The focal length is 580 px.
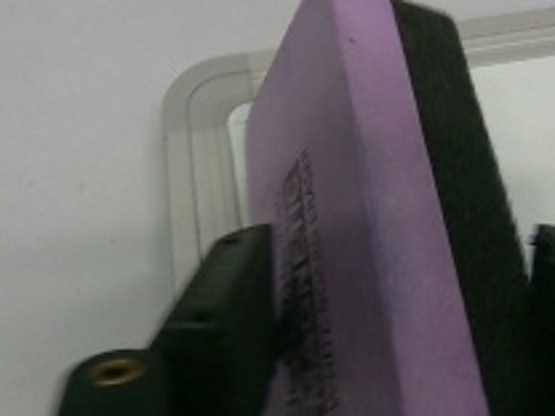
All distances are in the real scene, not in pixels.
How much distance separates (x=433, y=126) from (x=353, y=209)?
0.02 meters

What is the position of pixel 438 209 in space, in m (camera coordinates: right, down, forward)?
(0.025, 0.000, 0.087)

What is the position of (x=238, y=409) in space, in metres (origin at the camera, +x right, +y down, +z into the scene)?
(-0.005, 0.027, 0.076)

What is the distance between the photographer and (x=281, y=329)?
0.335 feet

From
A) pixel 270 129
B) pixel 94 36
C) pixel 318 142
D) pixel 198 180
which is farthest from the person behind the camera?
pixel 94 36

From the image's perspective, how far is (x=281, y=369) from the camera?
100 millimetres

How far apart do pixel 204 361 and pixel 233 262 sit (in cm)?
2.1

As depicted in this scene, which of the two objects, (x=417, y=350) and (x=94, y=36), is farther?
(x=94, y=36)

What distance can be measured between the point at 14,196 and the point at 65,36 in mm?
62

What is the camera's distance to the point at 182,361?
0.243 feet

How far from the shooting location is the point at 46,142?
0.592 ft

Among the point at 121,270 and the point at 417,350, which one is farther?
the point at 121,270

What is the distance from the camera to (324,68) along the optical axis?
103 millimetres

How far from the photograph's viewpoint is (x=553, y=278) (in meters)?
0.08

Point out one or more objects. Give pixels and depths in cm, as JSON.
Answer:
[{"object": "purple eraser", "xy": [372, 262], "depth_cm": 8.3}]

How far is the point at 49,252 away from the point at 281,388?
0.09 m

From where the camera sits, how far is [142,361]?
7.2 cm

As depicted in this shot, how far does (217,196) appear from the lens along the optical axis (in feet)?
0.49
